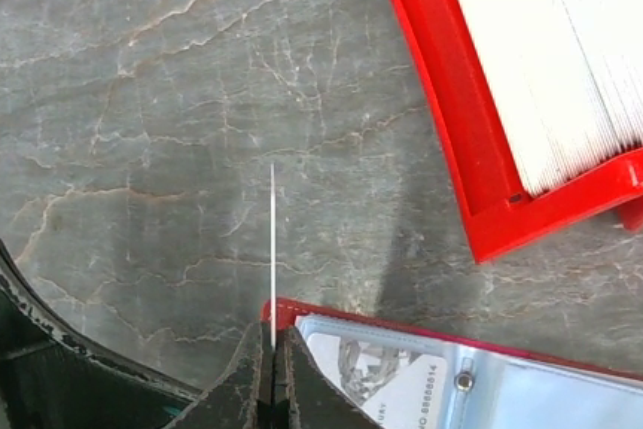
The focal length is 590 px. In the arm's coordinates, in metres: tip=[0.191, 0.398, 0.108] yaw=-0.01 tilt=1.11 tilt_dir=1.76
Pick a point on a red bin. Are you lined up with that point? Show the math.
Red bin: at (463, 166)
Where the gripper would land if it went straight down: (353, 353)
Gap right in the picture: about 0.046 m
Gap up in the picture: about 0.060 m
Picture right, in the arm's axes = (cos(yaw), sin(yaw)) = (cos(-0.01), sin(-0.01)) = (1.000, -0.010)
Picture up, in the arm's axes = (-sin(yaw), cos(yaw)) = (0.010, 1.000)
Move = gap right * picture right + gap up * picture up = 0.046 * (1.000, -0.010) + 0.060 * (0.010, 1.000) = (0.047, 0.060) m
Target = tip + move = (0.191, 0.398) + (0.047, 0.060) = (0.238, 0.458) m
Length of the move = sqrt(0.047^2 + 0.060^2) = 0.076 m
Lined up (within 0.02 m)? 0.076 >= 0.02, so no
